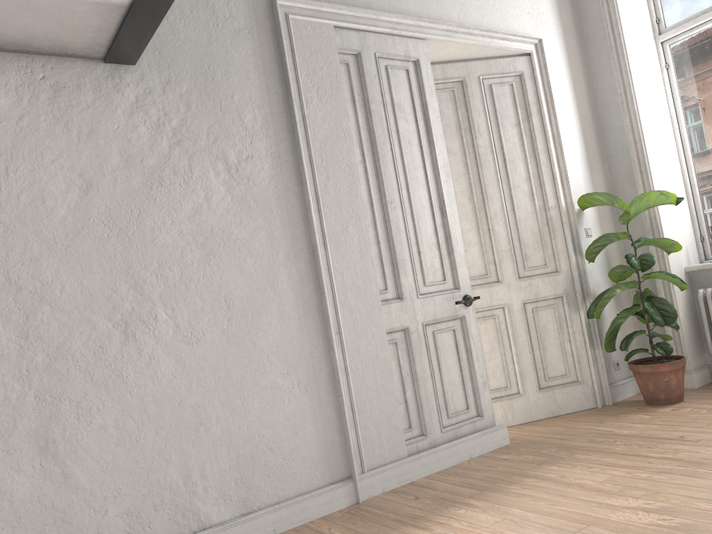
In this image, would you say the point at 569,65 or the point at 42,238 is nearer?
the point at 42,238

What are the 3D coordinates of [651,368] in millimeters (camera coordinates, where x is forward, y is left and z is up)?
(4407, -2110, -685)

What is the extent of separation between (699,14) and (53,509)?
5.60 metres

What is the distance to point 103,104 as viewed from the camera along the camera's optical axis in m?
2.98

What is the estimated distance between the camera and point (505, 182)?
4.77 meters

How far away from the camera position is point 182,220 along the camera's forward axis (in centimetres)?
312

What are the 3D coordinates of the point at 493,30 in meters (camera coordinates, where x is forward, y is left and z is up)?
(4.59, -1.02, 1.80)

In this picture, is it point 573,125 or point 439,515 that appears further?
point 573,125

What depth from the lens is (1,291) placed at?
104 inches

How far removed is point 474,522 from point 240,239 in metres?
1.82

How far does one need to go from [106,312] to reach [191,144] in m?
0.97

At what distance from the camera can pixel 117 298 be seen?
2.89 meters

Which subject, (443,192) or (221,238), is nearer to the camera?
(221,238)

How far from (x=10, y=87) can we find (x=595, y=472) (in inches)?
134

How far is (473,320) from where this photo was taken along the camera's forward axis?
4158mm

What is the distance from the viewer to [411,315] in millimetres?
3870

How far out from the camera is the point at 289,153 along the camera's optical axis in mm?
3522

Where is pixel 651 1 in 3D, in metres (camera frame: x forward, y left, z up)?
(5.24, -2.51, 2.30)

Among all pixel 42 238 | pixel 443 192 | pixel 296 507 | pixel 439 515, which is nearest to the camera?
pixel 42 238

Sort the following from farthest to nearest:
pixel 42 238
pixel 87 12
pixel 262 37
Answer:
pixel 262 37 → pixel 42 238 → pixel 87 12

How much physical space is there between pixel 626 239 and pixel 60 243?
4.31 meters

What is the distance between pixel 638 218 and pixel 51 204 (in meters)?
4.33

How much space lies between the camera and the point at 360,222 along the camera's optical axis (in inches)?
147
